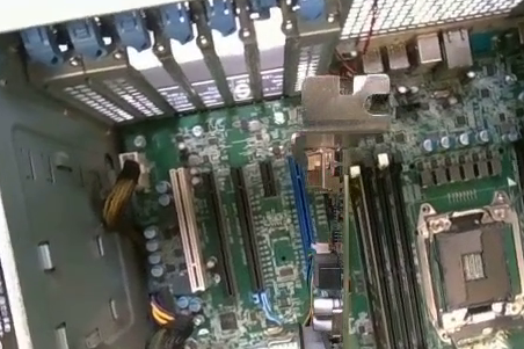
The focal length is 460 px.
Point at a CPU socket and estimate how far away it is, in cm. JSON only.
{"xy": [470, 251], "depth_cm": 32.9}
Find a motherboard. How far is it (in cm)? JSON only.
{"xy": [475, 297], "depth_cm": 33.1}
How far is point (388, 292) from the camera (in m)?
0.328
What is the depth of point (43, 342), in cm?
18.9
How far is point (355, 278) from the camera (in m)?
0.329
